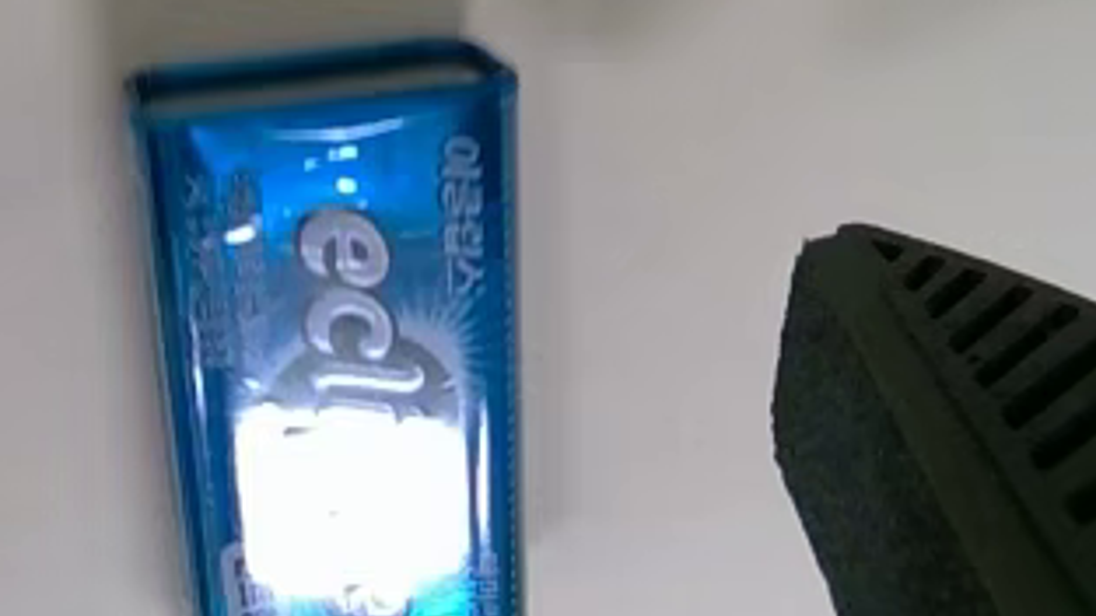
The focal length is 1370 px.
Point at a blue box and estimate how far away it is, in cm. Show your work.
Location: (337, 407)
Opposite edges: (170, 418), (514, 380)
Size in pixels = √((514 - 170)² + (418 - 380)²) = 346 px
Actual size ≈ 3.8 cm
Distance = focal length × actual size / size in pixels = 1370 × 3.8 / 346 = 15.0 cm
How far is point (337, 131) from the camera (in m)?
0.138
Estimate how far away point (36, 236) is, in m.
0.147
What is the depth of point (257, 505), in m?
0.150
